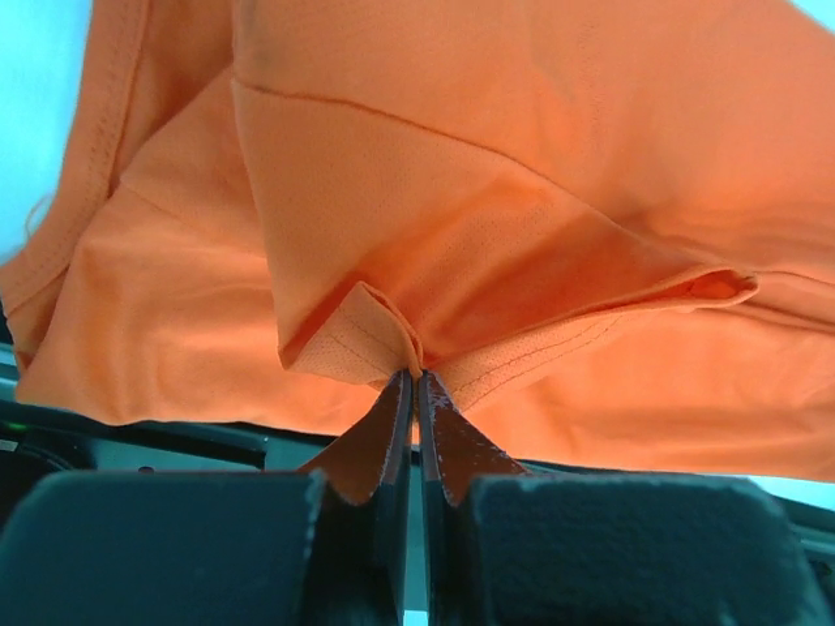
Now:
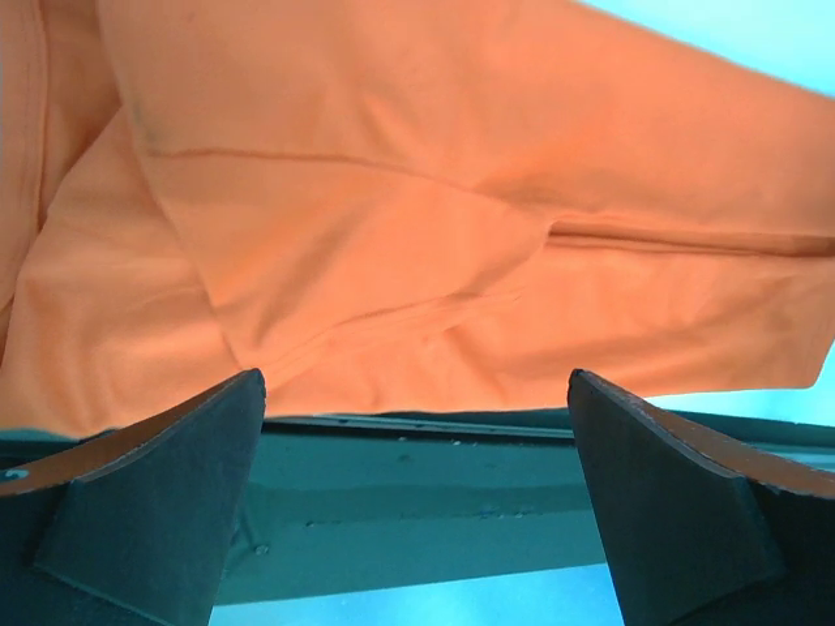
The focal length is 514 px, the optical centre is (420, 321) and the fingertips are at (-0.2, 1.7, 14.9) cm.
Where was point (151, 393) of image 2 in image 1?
[198, 391]
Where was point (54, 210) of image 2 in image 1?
[128, 177]
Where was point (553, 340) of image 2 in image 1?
[643, 399]
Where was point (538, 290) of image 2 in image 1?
[643, 346]
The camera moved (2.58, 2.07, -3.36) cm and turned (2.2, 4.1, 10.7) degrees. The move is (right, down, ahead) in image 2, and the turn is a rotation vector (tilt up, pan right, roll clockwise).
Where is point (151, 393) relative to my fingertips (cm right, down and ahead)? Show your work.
Match in image 1: (198, 391)
Lens distortion: small
Corrected for the turn = (198, 391) rotated by (-2.2, -4.1, -10.7) degrees = (171, 459)
Disparity in y = 459 - 393 = 66 px
Pixels from centre = 459 - 321 = 138 px
Depth = (focal length * move down - pixels from centre * move ahead) / disparity = (514 * 2.07 - 138 * (-3.36)) / 66 = (1063.98 - (-463.68)) / 66 = 1527.66 / 66 = 23.1 cm
Right of the camera = (x - centre x) * depth / focal length = (151 - 420) * 23.1 / 514 = -12.1 cm
Down from the camera = (y - centre y) * depth / focal length = (393 - 321) * 23.1 / 514 = 3.2 cm
Offset = (right, down, depth) - fingertips = (-12.1, 3.2, 23.1) - (-0.2, 1.7, 14.9) = (-11.9, 1.5, 8.2) cm
Between the fingers? no
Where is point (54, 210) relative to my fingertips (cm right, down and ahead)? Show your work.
Match in image 1: (128, 177)
Lens distortion: small
Corrected for the turn = (128, 177) rotated by (-2.2, -4.1, -10.7) degrees = (59, 254)
Disparity in y = 254 - 210 = 44 px
Pixels from centre = 254 - 321 = -67 px
Depth = (focal length * move down - pixels from centre * move ahead) / disparity = (514 * 2.07 - (-67) * (-3.36)) / 44 = (1063.98 - 225.12) / 44 = 838.86 / 44 = 19.1 cm
Right of the camera ≈ -13.8 cm
Down from the camera ≈ -4.2 cm
Offset = (right, down, depth) - fingertips = (-13.8, -4.2, 19.1) - (-0.2, 1.7, 14.9) = (-13.6, -5.9, 4.2) cm
Between the fingers? no
